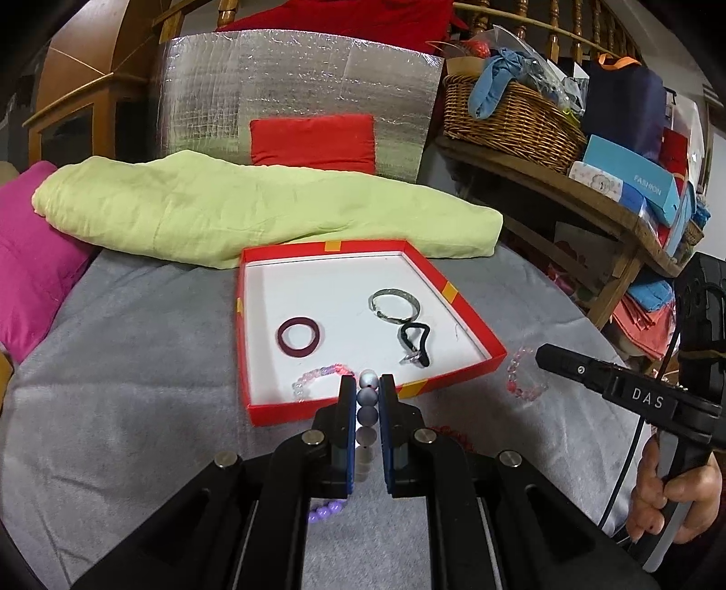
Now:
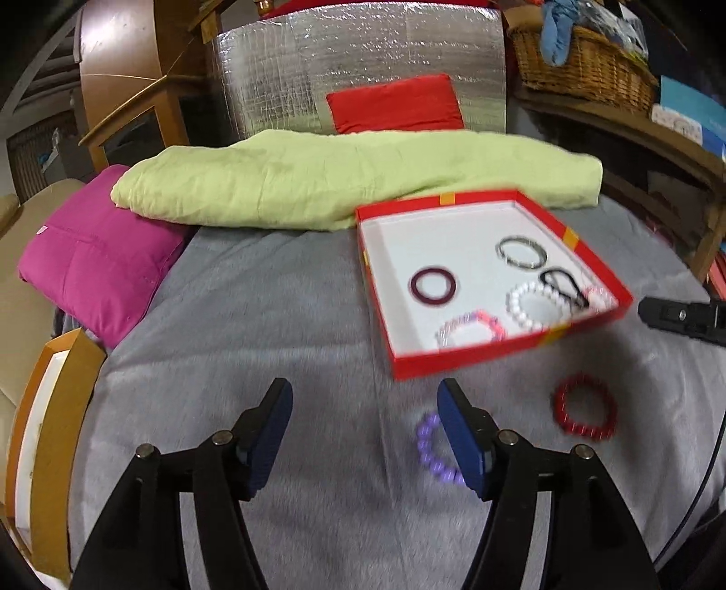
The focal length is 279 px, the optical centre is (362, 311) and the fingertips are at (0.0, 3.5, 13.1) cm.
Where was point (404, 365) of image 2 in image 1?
[259, 412]
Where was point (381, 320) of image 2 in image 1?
[244, 367]
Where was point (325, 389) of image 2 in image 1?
[193, 427]
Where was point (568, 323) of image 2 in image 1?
[424, 379]
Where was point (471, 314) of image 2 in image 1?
[329, 367]
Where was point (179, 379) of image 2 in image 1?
[74, 404]
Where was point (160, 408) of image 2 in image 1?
[59, 430]
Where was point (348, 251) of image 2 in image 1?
[229, 292]
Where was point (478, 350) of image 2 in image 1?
[327, 404]
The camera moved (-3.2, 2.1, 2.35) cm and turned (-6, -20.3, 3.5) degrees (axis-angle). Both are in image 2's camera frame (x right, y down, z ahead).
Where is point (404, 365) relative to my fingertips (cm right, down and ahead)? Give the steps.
In image 1: (259, 412)
Lens distortion: too large to triangulate
Depth: about 19.0 cm
Right of the camera = (x - centre x) * depth / focal length = (404 - 362) * 19.0 / 279 = 2.9 cm
Down from the camera = (y - centre y) * depth / focal length = (365 - 311) * 19.0 / 279 = 3.7 cm
From the fingertips = (right, down, depth) - fingertips = (2.9, 3.7, 19.0) - (0.0, 3.5, 13.1) = (2.9, 0.2, 5.9) cm
Between the fingers? no
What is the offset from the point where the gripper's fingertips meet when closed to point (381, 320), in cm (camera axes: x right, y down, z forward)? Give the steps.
In image 1: (244, 367)
Lens distortion: too large to triangulate
Depth: about 21.8 cm
Right of the camera = (x - centre x) * depth / focal length = (381 - 362) * 21.8 / 279 = 1.5 cm
Down from the camera = (y - centre y) * depth / focal length = (320 - 311) * 21.8 / 279 = 0.7 cm
From the fingertips = (right, down, depth) - fingertips = (1.5, 0.7, 21.8) - (0.0, 3.5, 13.1) = (1.5, -2.8, 8.7) cm
Between the fingers? no
